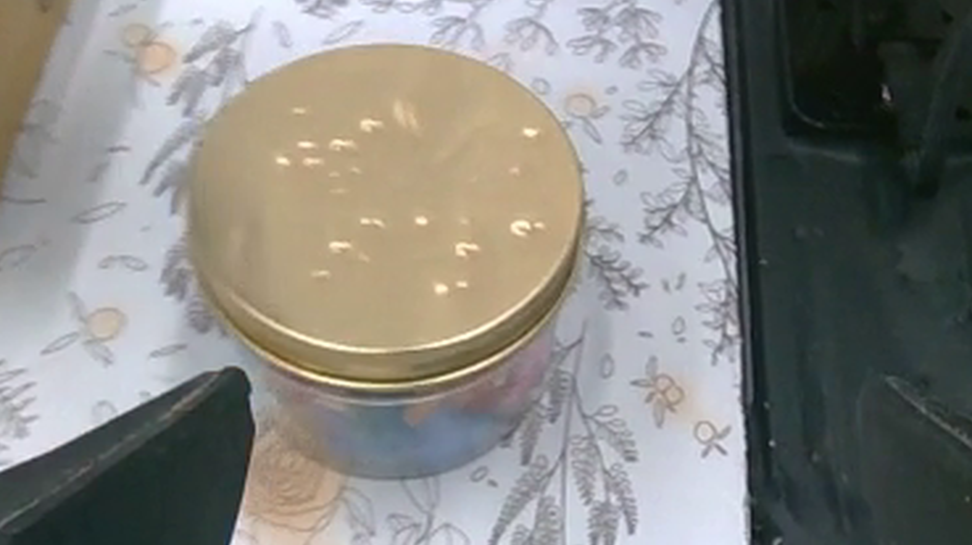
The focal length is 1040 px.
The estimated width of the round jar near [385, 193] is 0.077 meters.
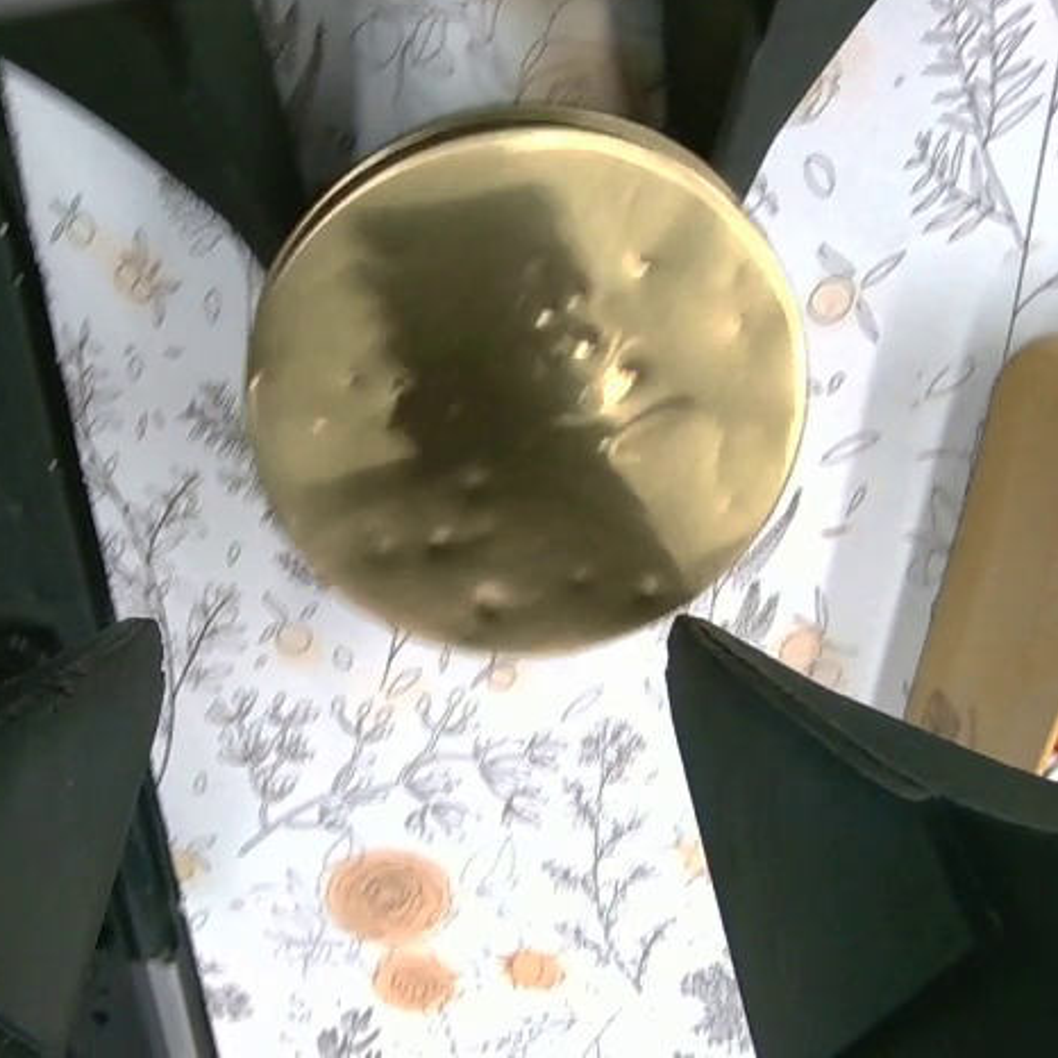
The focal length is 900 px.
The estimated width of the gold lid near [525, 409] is 0.079 meters.
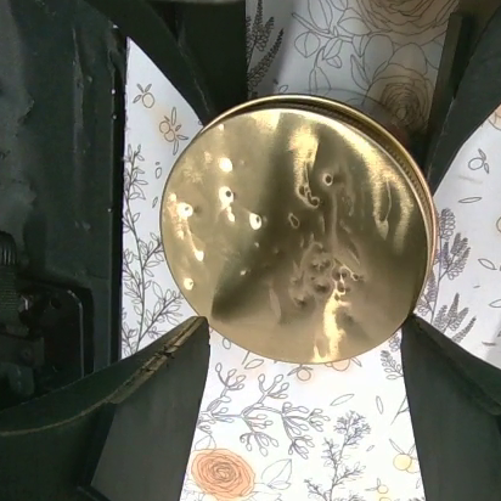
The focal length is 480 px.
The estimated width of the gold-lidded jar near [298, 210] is 0.079 meters.
